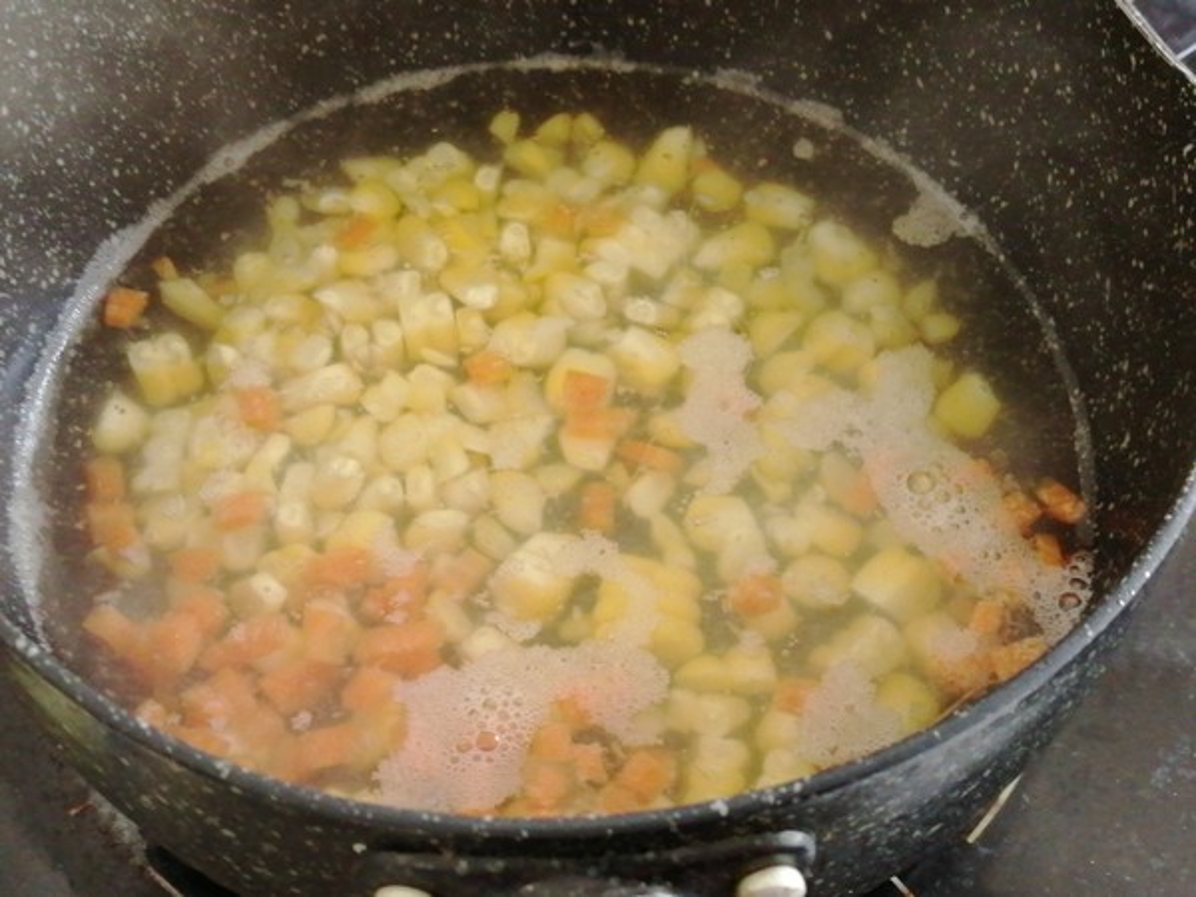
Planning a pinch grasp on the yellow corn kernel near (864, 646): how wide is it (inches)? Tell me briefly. For the yellow corn kernel near (864, 646), the width is 0.4 in.
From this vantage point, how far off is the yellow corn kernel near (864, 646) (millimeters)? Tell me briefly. Looking through the camera, the yellow corn kernel near (864, 646) is about 318 mm away.
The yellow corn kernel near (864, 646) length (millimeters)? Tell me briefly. The maximum extent of the yellow corn kernel near (864, 646) is roughly 14 mm.
